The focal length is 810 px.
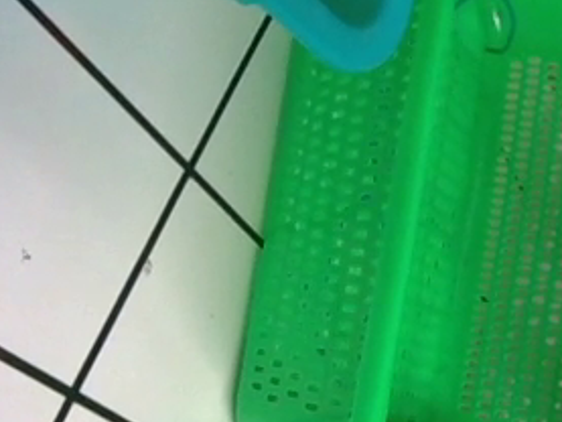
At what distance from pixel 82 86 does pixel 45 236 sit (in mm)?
54

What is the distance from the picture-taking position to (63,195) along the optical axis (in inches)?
11.60

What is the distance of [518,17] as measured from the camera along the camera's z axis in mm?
528

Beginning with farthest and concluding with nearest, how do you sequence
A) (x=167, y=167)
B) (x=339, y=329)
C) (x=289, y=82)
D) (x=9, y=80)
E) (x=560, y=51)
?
(x=560, y=51), (x=289, y=82), (x=167, y=167), (x=339, y=329), (x=9, y=80)

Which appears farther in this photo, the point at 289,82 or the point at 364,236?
the point at 289,82

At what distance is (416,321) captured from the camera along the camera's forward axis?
0.47 meters

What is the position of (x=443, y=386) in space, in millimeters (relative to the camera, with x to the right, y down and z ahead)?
(102, 111, 494)

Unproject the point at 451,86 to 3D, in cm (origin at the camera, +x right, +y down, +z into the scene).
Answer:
(10.6, -7.7, 50.1)

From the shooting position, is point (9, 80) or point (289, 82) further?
point (289, 82)

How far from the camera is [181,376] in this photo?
335mm

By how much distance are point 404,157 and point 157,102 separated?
0.330ft

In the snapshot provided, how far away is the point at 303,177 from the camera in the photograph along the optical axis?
352 mm

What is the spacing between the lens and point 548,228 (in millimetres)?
500

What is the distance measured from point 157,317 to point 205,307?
27 millimetres

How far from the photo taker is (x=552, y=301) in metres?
0.49

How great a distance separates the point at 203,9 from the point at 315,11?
12.5 cm

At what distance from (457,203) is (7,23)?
305mm

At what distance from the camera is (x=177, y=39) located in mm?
334

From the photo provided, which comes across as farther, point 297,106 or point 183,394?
point 297,106

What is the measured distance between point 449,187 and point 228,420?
22.2 centimetres

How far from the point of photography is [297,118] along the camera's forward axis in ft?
1.20

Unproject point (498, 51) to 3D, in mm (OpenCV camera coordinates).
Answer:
(144, -106, 535)

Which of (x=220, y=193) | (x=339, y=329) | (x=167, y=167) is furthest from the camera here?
(x=220, y=193)
